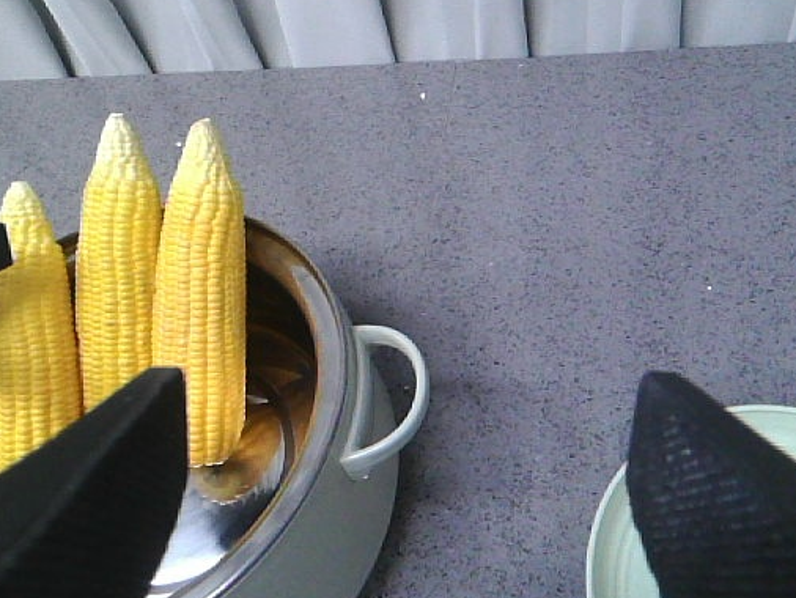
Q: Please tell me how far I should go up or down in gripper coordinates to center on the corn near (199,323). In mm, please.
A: down by 113
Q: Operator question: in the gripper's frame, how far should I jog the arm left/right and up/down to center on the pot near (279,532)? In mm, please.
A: left by 54; down by 158
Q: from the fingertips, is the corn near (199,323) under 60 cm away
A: yep
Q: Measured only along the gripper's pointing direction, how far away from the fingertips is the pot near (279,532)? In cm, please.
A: 15.5
